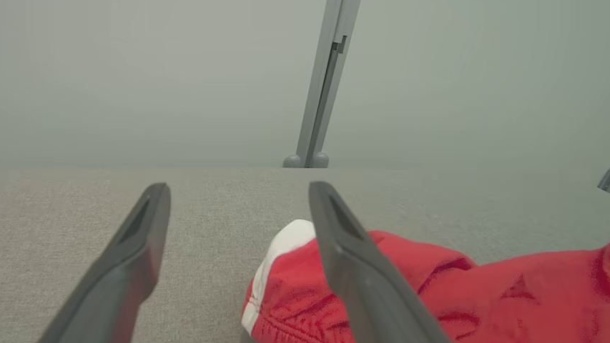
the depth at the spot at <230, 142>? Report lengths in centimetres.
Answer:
74.0 centimeters
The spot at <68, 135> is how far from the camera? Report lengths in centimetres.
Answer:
61.4 centimeters
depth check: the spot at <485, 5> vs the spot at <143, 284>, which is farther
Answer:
the spot at <485, 5>
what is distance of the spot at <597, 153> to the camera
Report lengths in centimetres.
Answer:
112.2 centimeters
